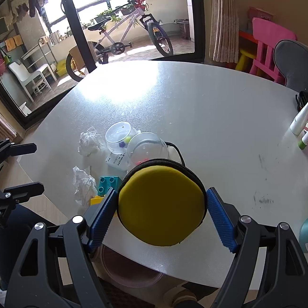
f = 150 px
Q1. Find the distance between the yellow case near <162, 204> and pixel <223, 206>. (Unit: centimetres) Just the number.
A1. 4.5

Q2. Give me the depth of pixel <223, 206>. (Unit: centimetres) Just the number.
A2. 8.4

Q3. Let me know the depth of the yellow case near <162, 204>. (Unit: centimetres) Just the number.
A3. 10.6

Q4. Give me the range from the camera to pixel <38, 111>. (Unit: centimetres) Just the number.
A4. 121.5

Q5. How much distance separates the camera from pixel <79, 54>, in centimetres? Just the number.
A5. 109.9

